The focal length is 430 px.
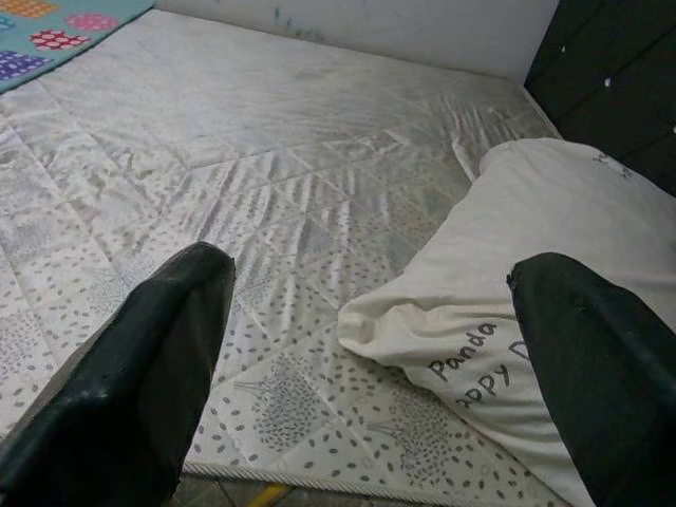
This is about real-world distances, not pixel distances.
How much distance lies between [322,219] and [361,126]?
0.402 meters

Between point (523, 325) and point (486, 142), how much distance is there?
1100mm

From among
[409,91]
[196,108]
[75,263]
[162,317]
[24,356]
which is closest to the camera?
[162,317]

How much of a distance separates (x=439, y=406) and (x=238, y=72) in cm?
100.6

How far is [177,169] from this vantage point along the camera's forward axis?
773 mm

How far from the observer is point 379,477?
1.431 ft

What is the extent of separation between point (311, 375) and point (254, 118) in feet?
2.166

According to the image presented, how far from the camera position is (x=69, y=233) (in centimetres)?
61.5

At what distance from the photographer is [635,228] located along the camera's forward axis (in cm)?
57.5

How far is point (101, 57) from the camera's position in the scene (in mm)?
1080

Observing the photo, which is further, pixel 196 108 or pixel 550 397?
pixel 196 108

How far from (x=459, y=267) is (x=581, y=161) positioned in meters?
0.398

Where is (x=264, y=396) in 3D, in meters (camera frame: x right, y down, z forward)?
(-0.080, 0.162, 0.478)

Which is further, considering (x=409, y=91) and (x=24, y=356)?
(x=409, y=91)

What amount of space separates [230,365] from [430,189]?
1.836ft

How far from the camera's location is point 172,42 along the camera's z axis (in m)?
1.237

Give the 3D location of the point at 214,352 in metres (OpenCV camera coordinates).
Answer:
(-0.026, 0.022, 0.092)

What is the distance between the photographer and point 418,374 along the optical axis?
1.589 ft

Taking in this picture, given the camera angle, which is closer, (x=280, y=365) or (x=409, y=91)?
(x=280, y=365)

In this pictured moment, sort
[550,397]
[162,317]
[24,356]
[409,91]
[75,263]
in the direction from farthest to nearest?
1. [409,91]
2. [75,263]
3. [24,356]
4. [550,397]
5. [162,317]

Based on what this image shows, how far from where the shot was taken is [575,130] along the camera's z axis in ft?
3.824

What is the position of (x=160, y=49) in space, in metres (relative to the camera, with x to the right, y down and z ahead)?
(-0.488, -0.558, 1.187)

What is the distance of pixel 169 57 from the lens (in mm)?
1155
